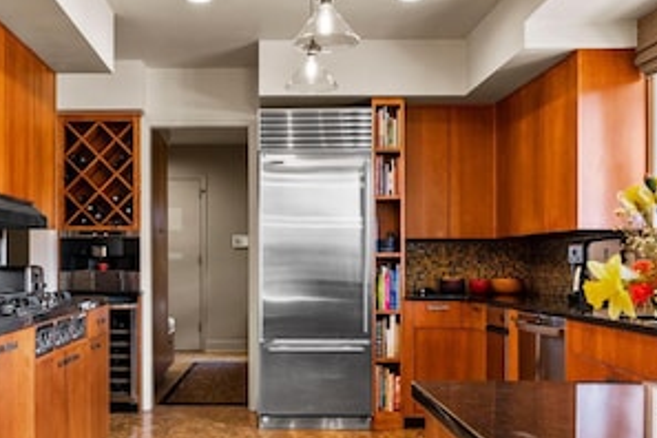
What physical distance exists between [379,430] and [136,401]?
1.78 metres

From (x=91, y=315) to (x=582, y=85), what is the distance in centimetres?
297

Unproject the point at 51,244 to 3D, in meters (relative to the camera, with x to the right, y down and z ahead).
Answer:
(-1.88, 0.18, 4.53)

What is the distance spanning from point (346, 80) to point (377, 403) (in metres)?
2.24

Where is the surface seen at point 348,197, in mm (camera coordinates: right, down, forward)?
(117, -131, 4820)

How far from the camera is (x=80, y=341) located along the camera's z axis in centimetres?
334

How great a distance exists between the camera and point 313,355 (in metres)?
4.74

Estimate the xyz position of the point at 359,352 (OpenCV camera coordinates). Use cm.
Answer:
(20, 93, 478)

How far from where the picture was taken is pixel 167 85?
17.3 feet

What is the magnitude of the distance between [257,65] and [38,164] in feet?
6.21

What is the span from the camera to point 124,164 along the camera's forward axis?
4864mm

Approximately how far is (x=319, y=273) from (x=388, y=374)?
0.86 meters

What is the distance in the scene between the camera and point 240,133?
23.1 feet

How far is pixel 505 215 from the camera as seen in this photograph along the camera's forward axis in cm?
515

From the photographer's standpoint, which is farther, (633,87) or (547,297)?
(547,297)

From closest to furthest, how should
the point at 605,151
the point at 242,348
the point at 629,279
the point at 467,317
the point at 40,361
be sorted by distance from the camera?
1. the point at 629,279
2. the point at 40,361
3. the point at 605,151
4. the point at 467,317
5. the point at 242,348

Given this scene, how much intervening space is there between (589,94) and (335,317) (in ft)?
6.73

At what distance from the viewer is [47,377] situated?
281 cm

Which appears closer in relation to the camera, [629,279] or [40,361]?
[629,279]

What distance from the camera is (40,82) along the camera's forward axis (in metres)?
4.10

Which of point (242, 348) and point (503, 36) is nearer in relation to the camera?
point (503, 36)

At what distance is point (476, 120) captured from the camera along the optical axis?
5.39m

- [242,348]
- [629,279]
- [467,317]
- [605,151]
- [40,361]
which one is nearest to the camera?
[629,279]
